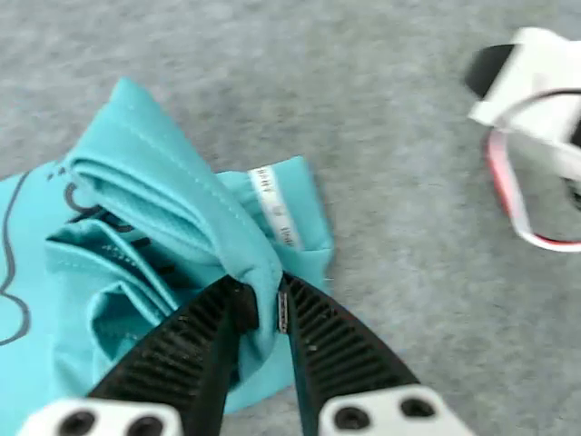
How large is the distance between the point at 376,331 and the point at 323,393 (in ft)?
0.570

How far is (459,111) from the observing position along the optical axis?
28.1cm

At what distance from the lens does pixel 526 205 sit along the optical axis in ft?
0.924

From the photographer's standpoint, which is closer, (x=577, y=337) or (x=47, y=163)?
(x=47, y=163)

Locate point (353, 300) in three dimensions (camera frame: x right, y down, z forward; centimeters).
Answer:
(4.3, 5.2, 24.3)

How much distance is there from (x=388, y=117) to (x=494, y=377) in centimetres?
17.5

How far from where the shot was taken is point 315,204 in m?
0.229

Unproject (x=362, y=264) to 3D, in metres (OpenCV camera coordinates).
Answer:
(0.049, 0.031, 0.248)

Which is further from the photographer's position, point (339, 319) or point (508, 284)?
point (508, 284)

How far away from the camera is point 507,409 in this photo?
0.847 feet

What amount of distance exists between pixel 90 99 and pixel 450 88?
0.743 ft

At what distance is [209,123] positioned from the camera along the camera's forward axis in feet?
0.769

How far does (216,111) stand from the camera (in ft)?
0.776

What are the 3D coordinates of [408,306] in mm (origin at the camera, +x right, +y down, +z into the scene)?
(78, 57, 251)

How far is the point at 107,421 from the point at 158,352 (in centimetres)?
2.2

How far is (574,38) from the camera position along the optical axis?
1.027 feet

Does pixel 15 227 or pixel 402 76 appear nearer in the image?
pixel 15 227

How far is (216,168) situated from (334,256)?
0.281 feet

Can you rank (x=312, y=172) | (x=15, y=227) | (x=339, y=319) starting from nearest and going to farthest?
(x=339, y=319)
(x=15, y=227)
(x=312, y=172)

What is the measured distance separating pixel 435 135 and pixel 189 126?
15.8 cm

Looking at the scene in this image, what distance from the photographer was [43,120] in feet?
0.700

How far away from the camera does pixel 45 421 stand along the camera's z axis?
0.070 m

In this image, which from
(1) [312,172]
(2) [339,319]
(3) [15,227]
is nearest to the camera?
(2) [339,319]
